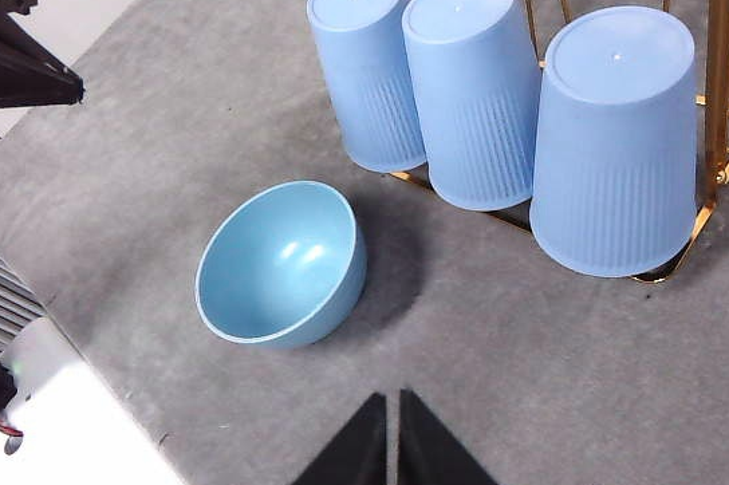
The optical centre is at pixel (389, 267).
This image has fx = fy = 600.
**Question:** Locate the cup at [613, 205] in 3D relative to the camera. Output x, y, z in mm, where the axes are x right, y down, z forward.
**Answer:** (99, -28, 269)

